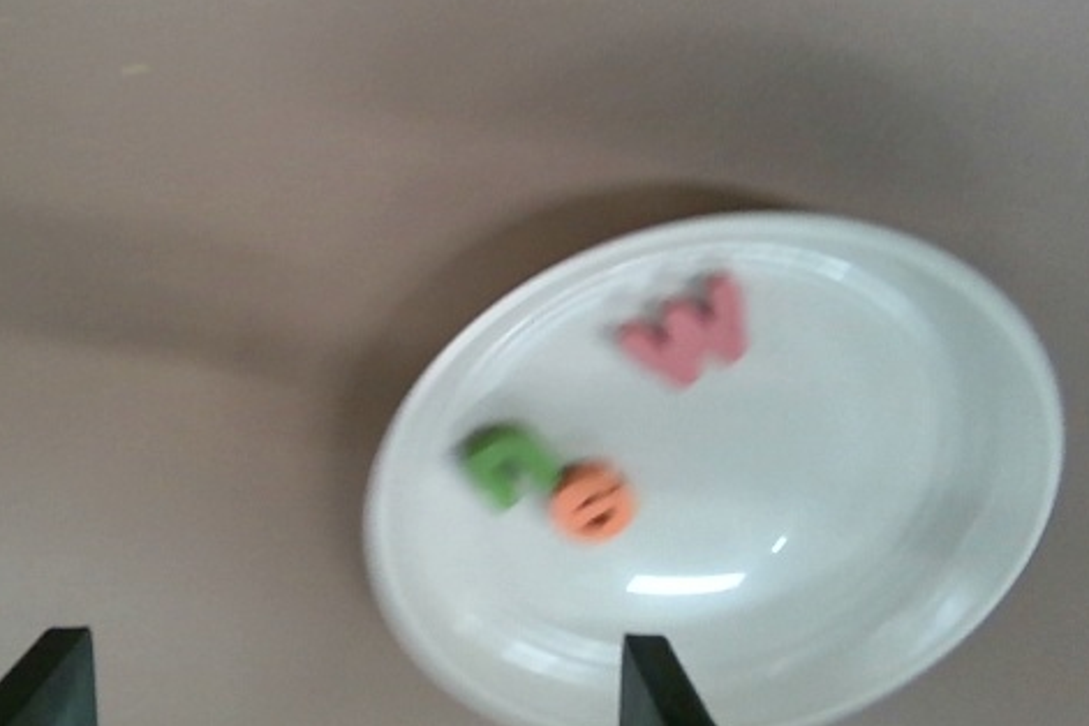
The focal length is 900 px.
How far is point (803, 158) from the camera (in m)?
0.234
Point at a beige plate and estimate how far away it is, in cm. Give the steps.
Pixel: (861, 461)
Edge pixels: (366, 504), (1062, 457)
Apparent size = sqrt((1062 - 366)**2 + (504 - 457)**2) = 698 px
Actual size ~ 19.6 cm
Depth = focal length * actual size / apparent size = 900 * 19.6 / 698 = 25.3 cm
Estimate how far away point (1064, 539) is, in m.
0.295
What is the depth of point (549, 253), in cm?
24.7
